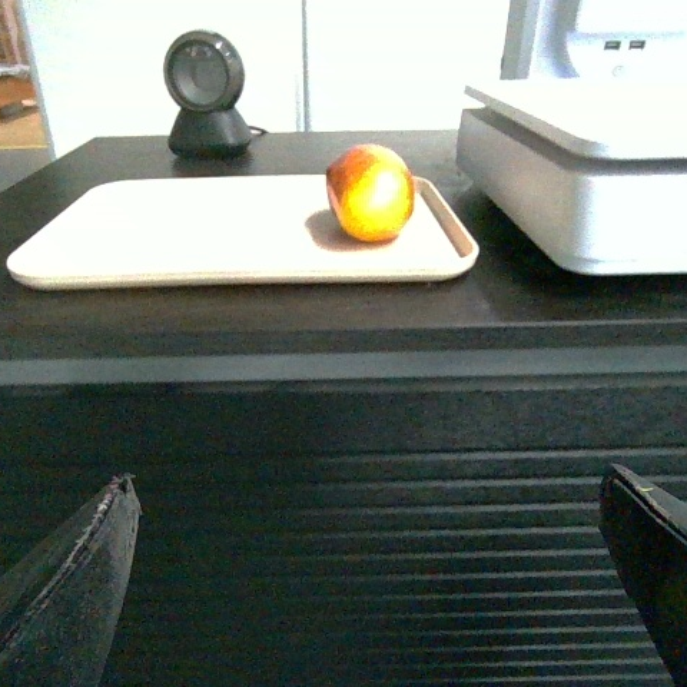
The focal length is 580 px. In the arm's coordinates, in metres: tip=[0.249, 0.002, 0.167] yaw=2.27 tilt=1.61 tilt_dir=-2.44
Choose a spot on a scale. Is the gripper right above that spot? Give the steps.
Scale: at (626, 178)
Going straight down, the gripper lands: below the picture
Gap right in the picture ≈ 0.155 m
Gap up in the picture ≈ 0.226 m
Picture right, in the arm's axes = (cos(yaw), sin(yaw)) = (cos(2.27), sin(2.27)) = (-0.644, 0.765)
Picture up, in the arm's axes = (-sin(yaw), cos(yaw)) = (-0.765, -0.644)
Move = gap right · picture right + gap up · picture up = 0.155 · (-0.644, 0.765) + 0.226 · (-0.765, -0.644) = (-0.273, -0.027) m
Goal = tip + move = (0.249, 0.002) + (-0.273, -0.027) = (-0.024, -0.025) m
Length of the move = √((-0.273)² + (-0.027)²) = 0.274 m
Lined up (within 0.02 m)? 0.274 ≥ 0.02, so no
